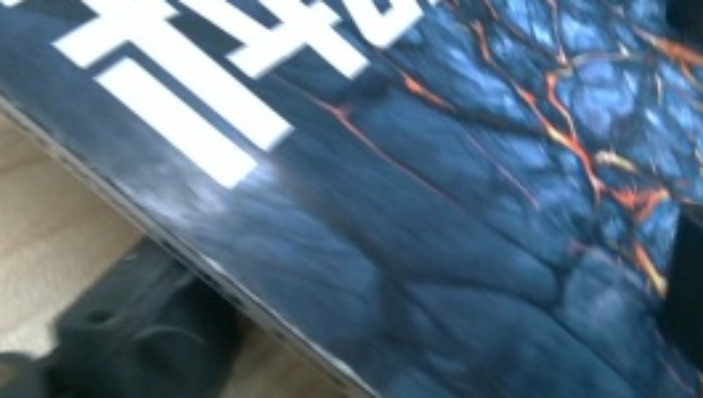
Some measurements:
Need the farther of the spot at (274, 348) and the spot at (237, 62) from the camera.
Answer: the spot at (274, 348)
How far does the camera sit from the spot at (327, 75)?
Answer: ~87 mm
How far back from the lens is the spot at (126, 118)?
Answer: ~72 mm
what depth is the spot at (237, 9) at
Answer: ~87 mm
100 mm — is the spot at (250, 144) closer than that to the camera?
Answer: yes
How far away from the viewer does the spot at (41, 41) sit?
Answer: ~74 mm
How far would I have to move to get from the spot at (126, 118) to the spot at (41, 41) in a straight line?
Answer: ~15 mm
